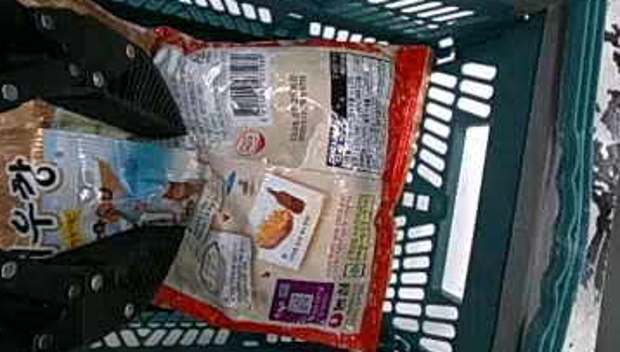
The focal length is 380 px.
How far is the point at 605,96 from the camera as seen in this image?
4.887ft

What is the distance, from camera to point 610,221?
61.24 inches

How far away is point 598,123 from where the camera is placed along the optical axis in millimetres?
1487

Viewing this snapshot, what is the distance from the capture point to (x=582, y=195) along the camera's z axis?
0.138 meters

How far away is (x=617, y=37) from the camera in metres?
1.490

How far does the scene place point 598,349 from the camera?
1.592 metres

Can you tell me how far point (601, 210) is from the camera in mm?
1534

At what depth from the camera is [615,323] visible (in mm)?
1617
